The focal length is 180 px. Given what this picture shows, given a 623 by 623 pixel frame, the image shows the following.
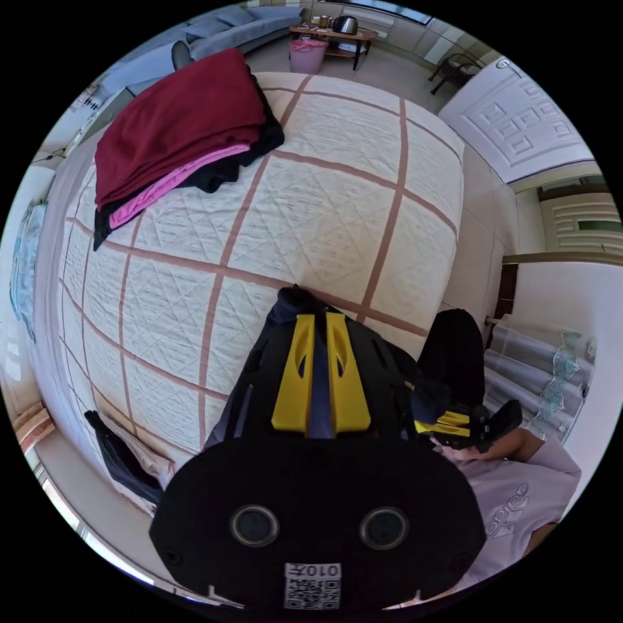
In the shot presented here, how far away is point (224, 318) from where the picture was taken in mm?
223

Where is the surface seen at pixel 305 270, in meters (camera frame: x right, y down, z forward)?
(-0.010, -0.058, 0.219)

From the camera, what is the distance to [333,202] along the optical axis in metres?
0.206

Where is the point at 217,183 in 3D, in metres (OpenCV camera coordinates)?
(-0.132, -0.186, 0.189)

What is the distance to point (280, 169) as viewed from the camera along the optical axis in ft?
0.640

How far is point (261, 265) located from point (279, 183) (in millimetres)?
115

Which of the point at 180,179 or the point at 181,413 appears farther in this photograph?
the point at 181,413

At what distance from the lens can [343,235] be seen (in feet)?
0.701

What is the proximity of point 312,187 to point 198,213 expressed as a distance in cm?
16.2

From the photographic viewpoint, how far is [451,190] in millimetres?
207

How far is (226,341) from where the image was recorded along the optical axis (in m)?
0.227

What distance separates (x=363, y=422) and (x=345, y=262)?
19.3 centimetres

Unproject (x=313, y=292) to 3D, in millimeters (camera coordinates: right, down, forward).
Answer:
(1, -32, 222)

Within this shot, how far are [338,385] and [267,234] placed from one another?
20.2 centimetres

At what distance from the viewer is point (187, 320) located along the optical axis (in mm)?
220

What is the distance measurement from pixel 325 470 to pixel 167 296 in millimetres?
286

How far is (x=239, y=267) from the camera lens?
21.5 cm

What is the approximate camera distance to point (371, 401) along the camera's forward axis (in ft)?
0.226

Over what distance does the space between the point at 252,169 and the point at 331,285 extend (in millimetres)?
199
